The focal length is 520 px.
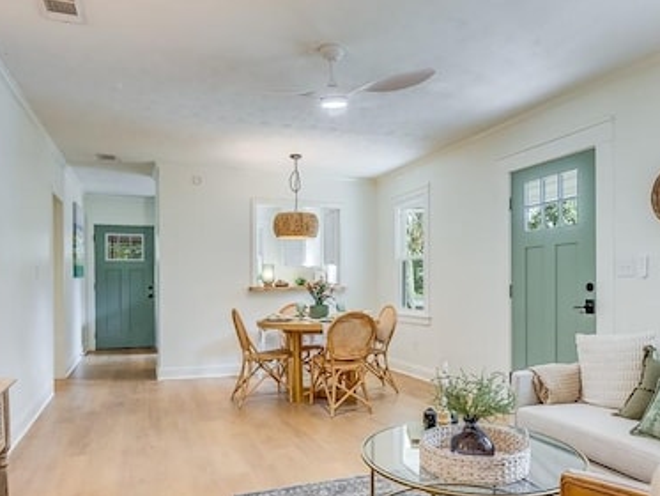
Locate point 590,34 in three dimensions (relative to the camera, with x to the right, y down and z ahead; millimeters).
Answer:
(1443, -1167, 2926)

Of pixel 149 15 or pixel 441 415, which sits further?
pixel 149 15

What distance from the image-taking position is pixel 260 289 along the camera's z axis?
20.8 ft

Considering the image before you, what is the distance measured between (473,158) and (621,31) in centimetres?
215

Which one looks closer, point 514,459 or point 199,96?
point 514,459

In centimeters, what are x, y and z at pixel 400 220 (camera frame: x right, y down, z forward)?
(89, -32, 645)

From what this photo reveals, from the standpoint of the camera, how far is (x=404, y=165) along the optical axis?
20.4 ft

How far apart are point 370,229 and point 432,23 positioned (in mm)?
4247

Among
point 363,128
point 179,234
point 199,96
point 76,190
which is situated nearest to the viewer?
point 199,96

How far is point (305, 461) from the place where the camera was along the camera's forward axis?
3.09 m

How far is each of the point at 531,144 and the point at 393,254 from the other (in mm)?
2609

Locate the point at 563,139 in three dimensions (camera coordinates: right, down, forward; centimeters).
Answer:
(174, -80, 387)

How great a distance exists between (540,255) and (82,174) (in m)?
5.76

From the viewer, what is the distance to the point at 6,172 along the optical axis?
141 inches

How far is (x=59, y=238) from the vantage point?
6.00 metres

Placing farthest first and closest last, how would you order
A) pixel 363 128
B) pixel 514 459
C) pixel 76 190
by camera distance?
pixel 76 190 → pixel 363 128 → pixel 514 459

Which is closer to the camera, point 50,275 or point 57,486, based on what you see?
point 57,486

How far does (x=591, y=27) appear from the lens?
2.85m

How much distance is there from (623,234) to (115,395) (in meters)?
4.62

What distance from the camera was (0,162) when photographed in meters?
3.47

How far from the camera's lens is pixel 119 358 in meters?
7.56

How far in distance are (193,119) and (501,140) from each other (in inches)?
104

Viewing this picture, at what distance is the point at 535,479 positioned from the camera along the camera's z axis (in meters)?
1.72
